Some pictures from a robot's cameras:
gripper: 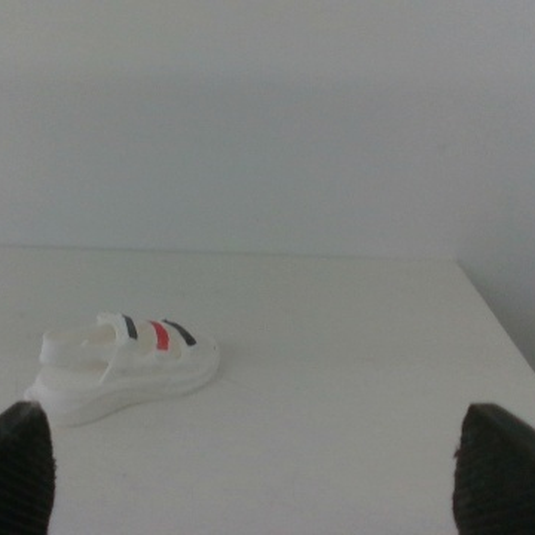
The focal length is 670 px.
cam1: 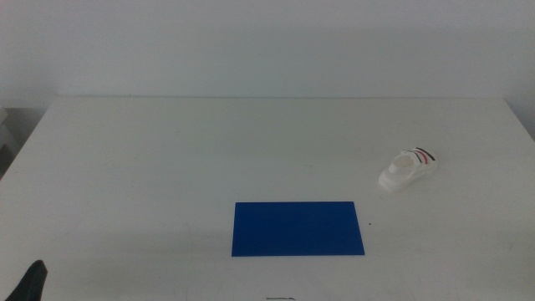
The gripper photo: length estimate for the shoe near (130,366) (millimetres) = 118
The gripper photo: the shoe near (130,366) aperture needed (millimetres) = 63
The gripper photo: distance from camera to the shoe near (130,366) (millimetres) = 424
